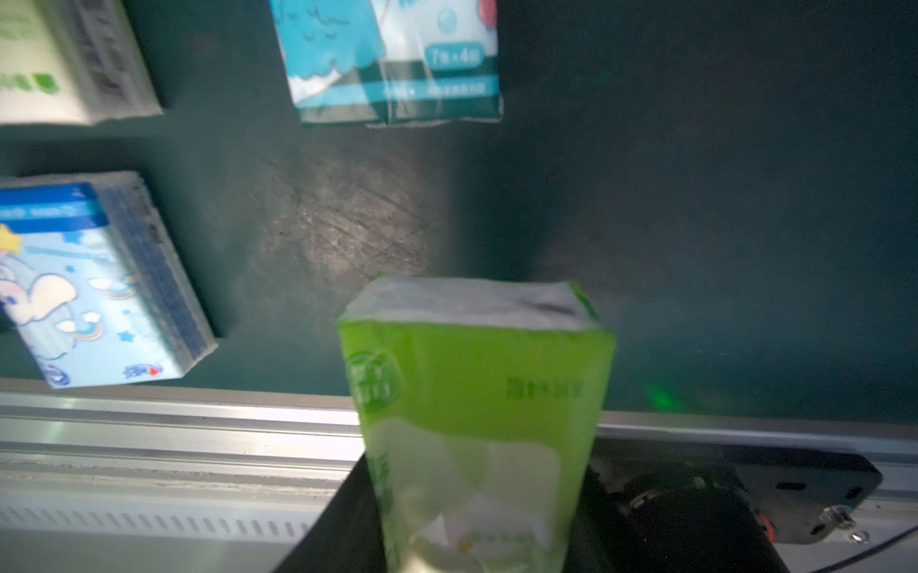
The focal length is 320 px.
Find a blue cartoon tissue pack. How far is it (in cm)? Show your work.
Pixel: (100, 303)
Opposite edges: (95, 174), (113, 384)
Apparent size = √((113 - 95)² + (384 - 174)²) = 211 px
Real size ≈ 7.6 cm
Depth = focal length · real size / apparent size = 320 · 7.6 / 211 = 11.5 cm
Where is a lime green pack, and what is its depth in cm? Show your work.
Pixel: (479, 363)
Opposite edges: (360, 423), (595, 427)
Apparent size = √((595 - 360)² + (427 - 423)²) = 235 px
Real size ≈ 4.4 cm
Depth = focal length · real size / apparent size = 320 · 4.4 / 235 = 6.0 cm
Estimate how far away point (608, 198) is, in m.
0.120
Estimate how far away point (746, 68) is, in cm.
10.2
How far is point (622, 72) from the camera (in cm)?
10.3
